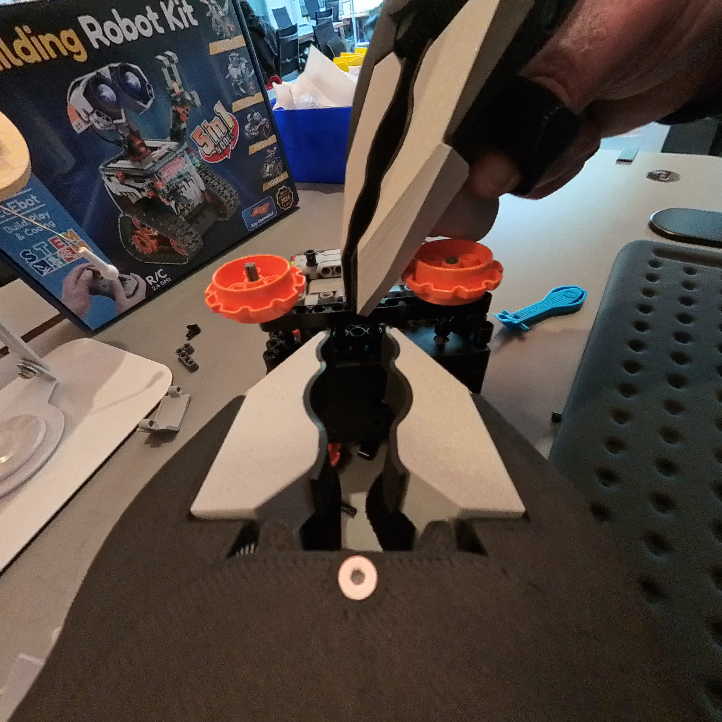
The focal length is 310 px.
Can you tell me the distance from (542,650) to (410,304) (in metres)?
0.116

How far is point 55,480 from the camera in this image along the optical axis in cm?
22.8

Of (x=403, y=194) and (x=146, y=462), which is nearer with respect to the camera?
(x=403, y=194)

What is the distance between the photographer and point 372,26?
123.07 inches

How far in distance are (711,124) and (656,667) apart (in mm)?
2296

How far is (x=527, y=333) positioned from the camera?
0.263 meters

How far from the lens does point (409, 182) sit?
105mm

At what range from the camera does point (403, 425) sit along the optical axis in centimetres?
8.2

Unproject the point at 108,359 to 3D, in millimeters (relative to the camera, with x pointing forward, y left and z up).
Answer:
(306, 248, 2)

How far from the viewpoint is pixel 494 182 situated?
0.379 ft

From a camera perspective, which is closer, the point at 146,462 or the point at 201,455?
the point at 201,455

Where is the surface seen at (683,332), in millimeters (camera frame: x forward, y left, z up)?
(219, -227, 20)

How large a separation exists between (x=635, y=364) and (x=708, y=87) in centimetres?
14.6

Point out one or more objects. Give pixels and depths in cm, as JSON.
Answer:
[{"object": "kit box", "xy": [130, 152], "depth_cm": 30.2}, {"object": "blue bin", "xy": [314, 140], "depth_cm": 46.5}]

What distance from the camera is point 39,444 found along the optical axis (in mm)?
244

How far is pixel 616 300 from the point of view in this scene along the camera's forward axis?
251 millimetres

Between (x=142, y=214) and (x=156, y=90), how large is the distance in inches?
4.47

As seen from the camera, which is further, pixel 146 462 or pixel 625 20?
pixel 146 462
